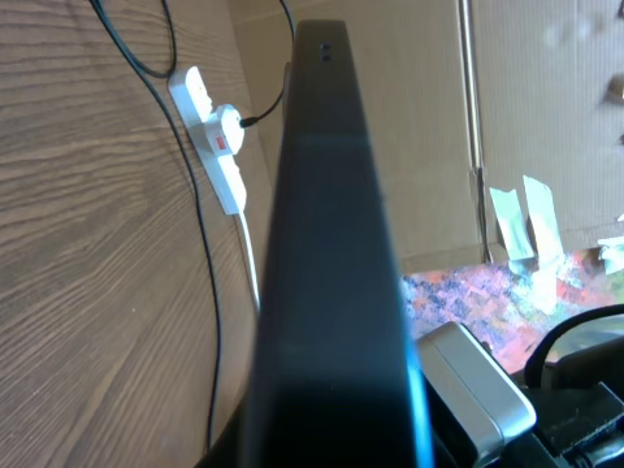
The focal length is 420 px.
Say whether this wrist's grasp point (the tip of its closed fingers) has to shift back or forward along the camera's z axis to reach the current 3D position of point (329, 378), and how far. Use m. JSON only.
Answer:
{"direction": "back", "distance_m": 0.052}

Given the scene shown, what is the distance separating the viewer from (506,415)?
137 mm

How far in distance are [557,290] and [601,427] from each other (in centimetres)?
91.7

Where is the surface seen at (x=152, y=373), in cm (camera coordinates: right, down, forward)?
(-13.9, 12.2, 36.0)

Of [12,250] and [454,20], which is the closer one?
[12,250]

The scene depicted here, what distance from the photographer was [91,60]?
1.125 ft

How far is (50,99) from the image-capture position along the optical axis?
0.941 feet

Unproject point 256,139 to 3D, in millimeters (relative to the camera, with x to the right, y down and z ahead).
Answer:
(-116, -196, 876)

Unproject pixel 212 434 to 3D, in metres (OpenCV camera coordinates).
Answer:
(-0.108, 0.218, 0.450)

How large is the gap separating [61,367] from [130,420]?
8.7 cm

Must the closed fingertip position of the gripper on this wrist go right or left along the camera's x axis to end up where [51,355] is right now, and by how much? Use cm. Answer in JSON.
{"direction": "left", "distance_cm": 15.6}

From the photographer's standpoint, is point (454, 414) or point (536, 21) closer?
point (454, 414)

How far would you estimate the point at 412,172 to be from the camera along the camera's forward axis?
2.952 feet

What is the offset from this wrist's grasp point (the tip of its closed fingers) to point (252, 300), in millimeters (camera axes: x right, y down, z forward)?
(-88, 71, 567)

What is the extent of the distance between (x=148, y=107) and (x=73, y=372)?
0.903 ft

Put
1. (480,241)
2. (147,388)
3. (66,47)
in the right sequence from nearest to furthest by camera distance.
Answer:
(66,47) → (147,388) → (480,241)

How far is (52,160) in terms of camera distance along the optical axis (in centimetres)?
28.0

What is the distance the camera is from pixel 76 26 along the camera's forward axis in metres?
0.33

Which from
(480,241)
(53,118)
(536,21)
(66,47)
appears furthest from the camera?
(480,241)

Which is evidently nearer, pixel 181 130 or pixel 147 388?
pixel 147 388

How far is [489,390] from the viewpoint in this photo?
0.466 ft

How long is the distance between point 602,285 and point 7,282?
1109 millimetres

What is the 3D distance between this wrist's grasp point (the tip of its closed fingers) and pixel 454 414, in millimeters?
71

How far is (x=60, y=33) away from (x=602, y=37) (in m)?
0.91

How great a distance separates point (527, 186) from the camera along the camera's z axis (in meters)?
0.90

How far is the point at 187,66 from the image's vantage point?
55.4 centimetres

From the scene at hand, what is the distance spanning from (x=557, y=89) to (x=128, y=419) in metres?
0.91
